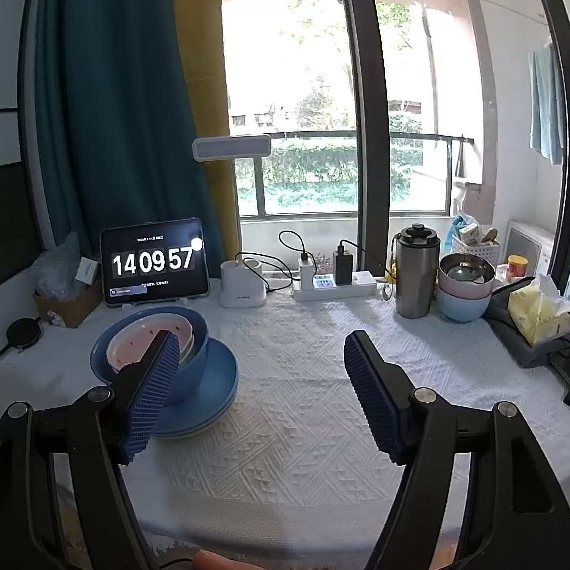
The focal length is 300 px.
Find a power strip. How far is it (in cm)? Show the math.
Pixel: (362, 285)
Edges: (292, 290), (376, 282)
Size in pixels = sqrt((376 - 292)^2 + (290 - 282)^2) = 84 px
Physical size ≈ 18.7 cm
Depth = focal length * physical size / size in pixels = 300 * 18.7 / 84 = 66.8 cm
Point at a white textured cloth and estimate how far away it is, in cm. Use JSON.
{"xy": [291, 479], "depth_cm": 26.5}
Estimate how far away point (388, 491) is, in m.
0.228
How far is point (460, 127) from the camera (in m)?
1.813
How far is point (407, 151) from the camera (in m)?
2.014
